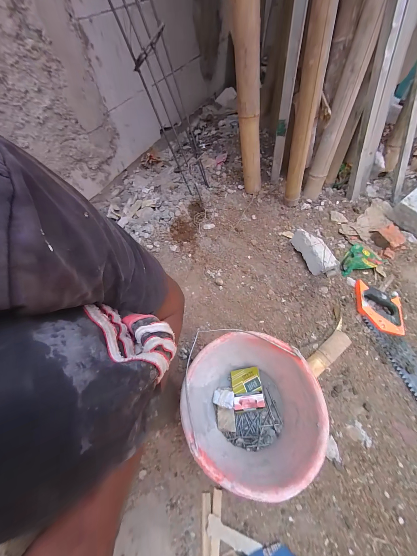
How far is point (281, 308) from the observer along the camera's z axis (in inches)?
23.77

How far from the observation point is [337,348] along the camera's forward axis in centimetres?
52.2

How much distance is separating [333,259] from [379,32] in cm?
55.8

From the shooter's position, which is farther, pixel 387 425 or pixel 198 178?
pixel 198 178

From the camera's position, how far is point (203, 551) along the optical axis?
36.8 centimetres

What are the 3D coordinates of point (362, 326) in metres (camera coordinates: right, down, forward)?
(0.417, 0.131, 0.569)

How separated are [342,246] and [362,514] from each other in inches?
25.40

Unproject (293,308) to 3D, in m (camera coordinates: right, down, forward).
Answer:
(0.242, 0.087, 0.601)

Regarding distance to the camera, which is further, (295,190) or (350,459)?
(295,190)

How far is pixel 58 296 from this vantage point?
0.123 m

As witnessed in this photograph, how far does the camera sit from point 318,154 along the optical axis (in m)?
0.715

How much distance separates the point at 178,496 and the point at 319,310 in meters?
0.526

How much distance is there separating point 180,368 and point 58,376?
17.94 inches

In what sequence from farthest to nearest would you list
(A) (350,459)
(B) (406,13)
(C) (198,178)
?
(C) (198,178) → (B) (406,13) → (A) (350,459)

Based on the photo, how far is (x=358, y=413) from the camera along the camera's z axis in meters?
0.473

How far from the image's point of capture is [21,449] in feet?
0.305

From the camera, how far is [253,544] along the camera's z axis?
37.6cm

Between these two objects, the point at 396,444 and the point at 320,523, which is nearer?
the point at 320,523

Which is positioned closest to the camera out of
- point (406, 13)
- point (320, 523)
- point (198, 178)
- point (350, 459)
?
point (320, 523)

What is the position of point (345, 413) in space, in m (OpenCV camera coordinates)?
(0.308, 0.304, 0.471)

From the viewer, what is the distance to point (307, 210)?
0.777 metres

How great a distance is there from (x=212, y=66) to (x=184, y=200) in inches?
33.07

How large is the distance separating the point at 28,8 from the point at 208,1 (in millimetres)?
814
